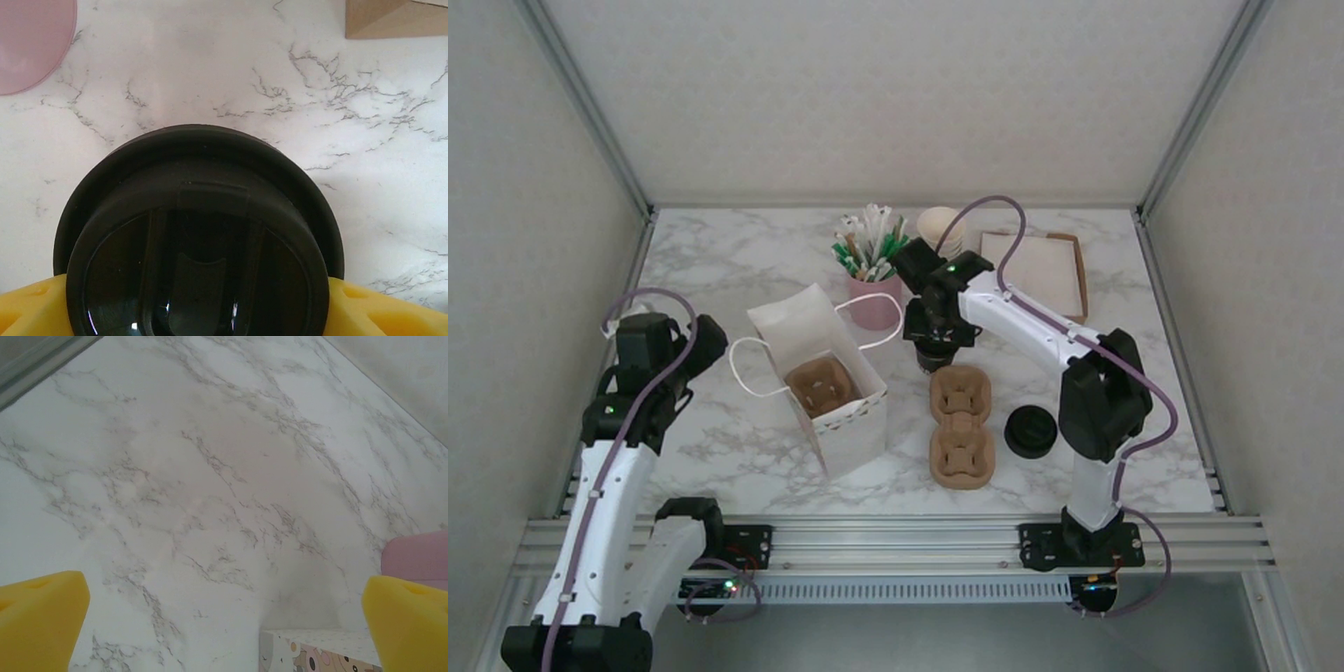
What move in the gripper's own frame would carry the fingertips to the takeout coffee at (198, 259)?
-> Right: 0.1 centimetres, up: 1.8 centimetres, back: 0.6 centimetres.
